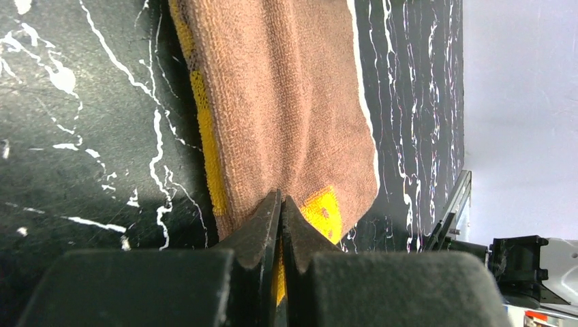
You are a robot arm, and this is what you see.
<question>Camera distance of the point at (x=345, y=32)? I need it in mm.</question>
<answer>183</answer>
<question>Camera distance of the point at (x=43, y=78)? I need it in mm.</question>
<answer>80</answer>
<question>Camera distance of the point at (x=356, y=248)? I need it in mm.</question>
<answer>238</answer>
<question>Camera distance of the point at (x=24, y=149)? I need it in mm.</question>
<answer>77</answer>
<question>Camera distance of the point at (x=536, y=204)? I need it in mm.</question>
<answer>622</answer>
<question>Camera distance of the point at (x=81, y=24)? I need it in mm.</question>
<answer>86</answer>
<question>the point at (x=350, y=35) further than 90 mm from cam</question>
<answer>Yep.</answer>
